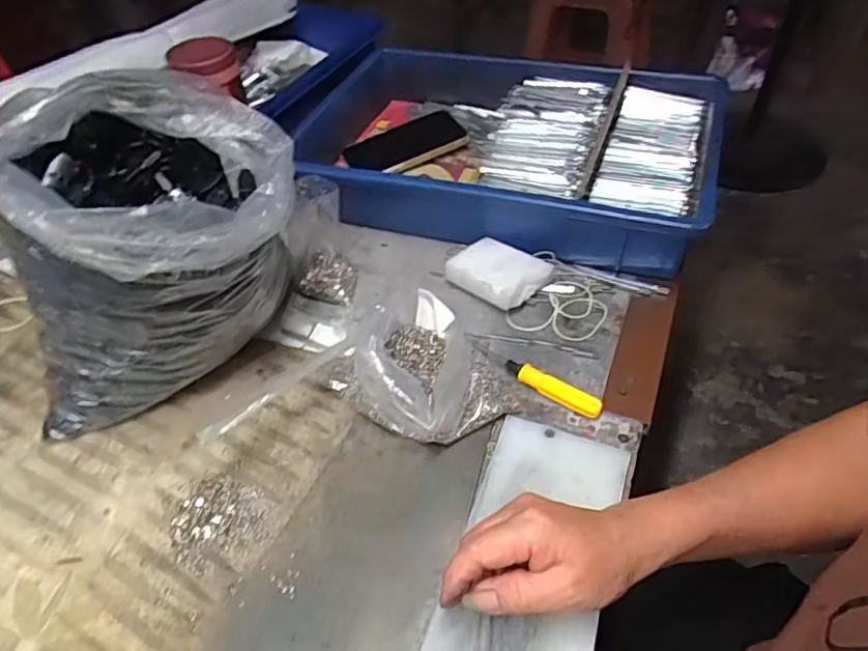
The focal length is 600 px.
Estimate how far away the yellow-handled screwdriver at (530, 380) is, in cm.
48.6
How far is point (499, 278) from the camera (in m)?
0.554
